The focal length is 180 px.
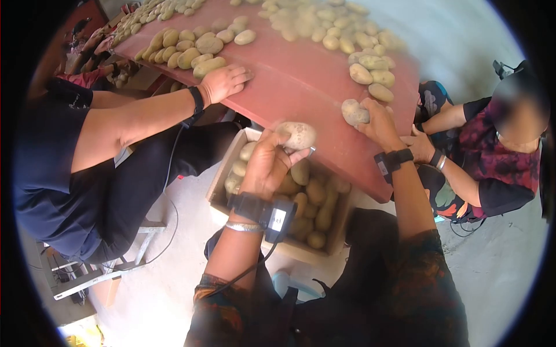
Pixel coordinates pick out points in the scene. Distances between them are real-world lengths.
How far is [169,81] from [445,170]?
1138mm

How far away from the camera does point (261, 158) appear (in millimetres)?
263

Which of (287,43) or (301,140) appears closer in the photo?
(301,140)

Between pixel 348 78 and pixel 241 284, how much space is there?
0.569m

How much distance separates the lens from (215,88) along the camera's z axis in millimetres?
366

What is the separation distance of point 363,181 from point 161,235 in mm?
884

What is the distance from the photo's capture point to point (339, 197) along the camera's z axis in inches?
22.83

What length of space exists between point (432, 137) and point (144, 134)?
1.014 metres

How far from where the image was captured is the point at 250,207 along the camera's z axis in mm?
255

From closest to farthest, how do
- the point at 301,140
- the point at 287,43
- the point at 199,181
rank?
the point at 301,140 < the point at 287,43 < the point at 199,181

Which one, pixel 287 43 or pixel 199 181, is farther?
pixel 199 181

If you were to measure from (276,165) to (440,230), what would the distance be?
116.3cm

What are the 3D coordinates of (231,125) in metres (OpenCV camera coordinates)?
(-0.213, -0.223, 0.698)

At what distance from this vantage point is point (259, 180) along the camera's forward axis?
26.7 centimetres

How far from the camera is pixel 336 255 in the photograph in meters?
0.569

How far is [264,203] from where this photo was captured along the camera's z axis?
10.67 inches

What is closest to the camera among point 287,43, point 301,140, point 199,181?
point 301,140

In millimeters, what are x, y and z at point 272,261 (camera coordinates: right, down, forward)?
(-47, 353, 705)

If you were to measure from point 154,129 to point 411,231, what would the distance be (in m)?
0.515

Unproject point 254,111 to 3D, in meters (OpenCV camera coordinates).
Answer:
(-0.068, -0.162, 0.402)

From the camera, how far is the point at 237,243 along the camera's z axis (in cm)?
24.6

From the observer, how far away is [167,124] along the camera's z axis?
0.966 ft
